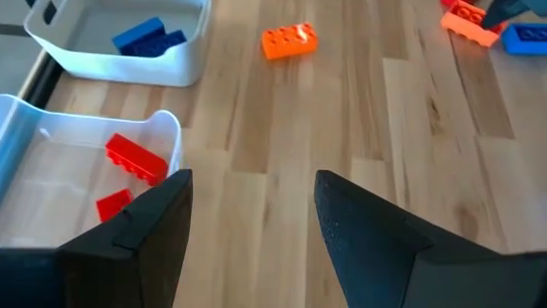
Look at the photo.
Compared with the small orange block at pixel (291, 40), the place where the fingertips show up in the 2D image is lower.
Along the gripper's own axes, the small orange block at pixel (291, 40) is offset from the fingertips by 6.4 cm to the right, 2.1 cm up and 31.6 cm forward.
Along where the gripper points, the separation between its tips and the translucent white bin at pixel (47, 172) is 21.2 cm.
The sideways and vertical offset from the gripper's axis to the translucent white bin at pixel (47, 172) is 20.5 cm to the left and 10.6 cm down.
